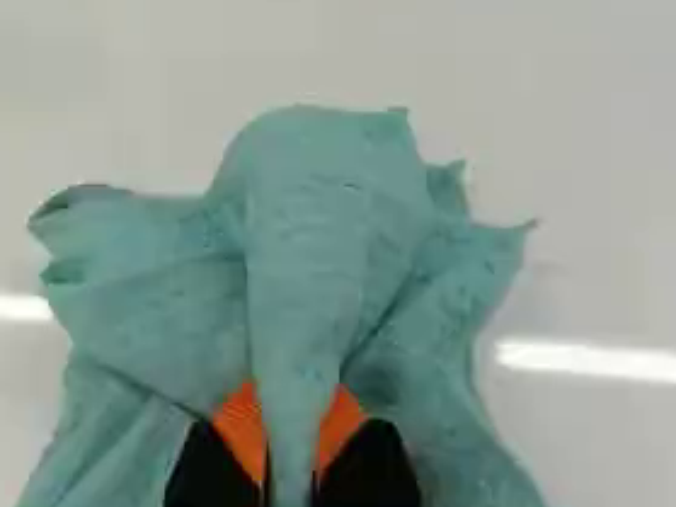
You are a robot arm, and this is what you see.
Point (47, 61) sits 28.4 cm from the camera.
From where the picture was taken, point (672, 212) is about 26.6 cm away.
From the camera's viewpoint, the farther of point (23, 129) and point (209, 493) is point (23, 129).
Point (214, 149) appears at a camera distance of 26.5 cm.
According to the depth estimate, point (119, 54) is 29.0 cm from the camera.
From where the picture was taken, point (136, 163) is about 25.7 cm away.
